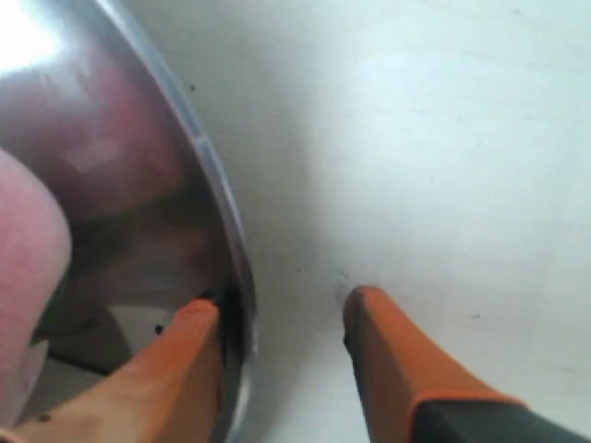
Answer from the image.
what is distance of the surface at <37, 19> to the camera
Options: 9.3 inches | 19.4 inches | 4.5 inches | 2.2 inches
4.5 inches
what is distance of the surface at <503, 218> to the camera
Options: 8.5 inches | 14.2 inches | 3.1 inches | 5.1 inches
5.1 inches
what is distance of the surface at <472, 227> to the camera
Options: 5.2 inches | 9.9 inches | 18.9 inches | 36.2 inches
5.2 inches
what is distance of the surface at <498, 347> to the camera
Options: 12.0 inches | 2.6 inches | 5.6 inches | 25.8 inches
5.6 inches
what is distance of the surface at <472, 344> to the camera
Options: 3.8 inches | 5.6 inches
5.6 inches
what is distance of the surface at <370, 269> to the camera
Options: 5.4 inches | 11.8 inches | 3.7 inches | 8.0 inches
5.4 inches
